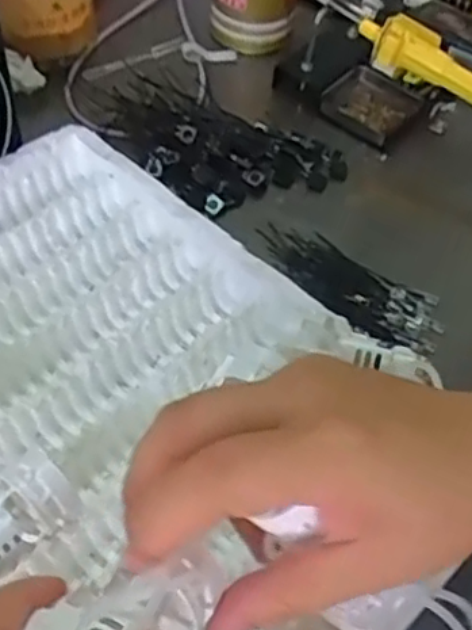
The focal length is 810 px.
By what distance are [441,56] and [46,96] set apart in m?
0.282

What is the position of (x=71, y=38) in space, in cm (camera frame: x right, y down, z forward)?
(-11.8, -19.7, 60.2)

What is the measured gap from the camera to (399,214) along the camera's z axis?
63.4 centimetres

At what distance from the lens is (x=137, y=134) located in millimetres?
570

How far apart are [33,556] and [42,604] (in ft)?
0.348

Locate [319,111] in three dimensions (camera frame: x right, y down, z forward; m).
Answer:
(0.061, -0.147, 0.607)

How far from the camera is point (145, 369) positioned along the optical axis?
45.0cm

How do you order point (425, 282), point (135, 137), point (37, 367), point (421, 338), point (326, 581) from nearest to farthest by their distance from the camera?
point (326, 581)
point (37, 367)
point (421, 338)
point (135, 137)
point (425, 282)

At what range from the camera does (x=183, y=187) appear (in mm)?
541

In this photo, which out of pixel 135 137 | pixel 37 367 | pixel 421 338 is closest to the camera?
pixel 37 367

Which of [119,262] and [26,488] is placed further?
[119,262]

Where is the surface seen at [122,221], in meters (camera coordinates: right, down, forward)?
(-0.069, -0.056, 0.499)

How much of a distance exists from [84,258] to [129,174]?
0.199ft

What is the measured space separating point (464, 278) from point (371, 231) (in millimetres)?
82

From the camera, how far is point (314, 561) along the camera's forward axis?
0.261 m

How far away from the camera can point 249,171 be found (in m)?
0.555

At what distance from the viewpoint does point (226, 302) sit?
47.4 centimetres

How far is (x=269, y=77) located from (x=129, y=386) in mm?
300

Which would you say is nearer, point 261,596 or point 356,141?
point 261,596

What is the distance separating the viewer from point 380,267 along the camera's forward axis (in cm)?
66.0

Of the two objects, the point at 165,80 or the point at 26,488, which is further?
the point at 165,80

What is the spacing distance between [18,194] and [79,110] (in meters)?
0.106

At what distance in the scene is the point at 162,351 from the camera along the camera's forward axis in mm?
456
